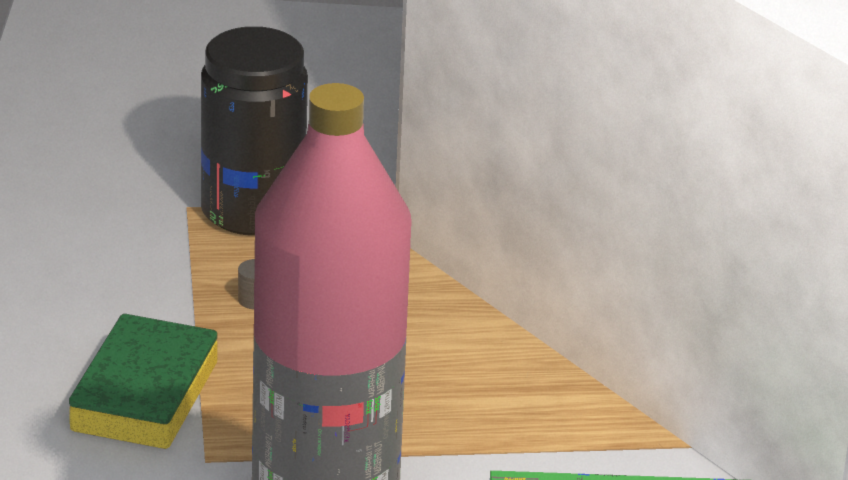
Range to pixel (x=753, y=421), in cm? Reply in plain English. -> Estimated at 192 centimetres.
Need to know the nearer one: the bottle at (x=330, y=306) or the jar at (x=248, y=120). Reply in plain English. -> The bottle is closest.
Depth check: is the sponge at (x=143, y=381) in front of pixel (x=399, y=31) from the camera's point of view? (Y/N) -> Y
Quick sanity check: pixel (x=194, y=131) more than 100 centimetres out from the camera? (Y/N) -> Y
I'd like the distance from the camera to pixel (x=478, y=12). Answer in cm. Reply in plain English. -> About 201 centimetres from the camera.
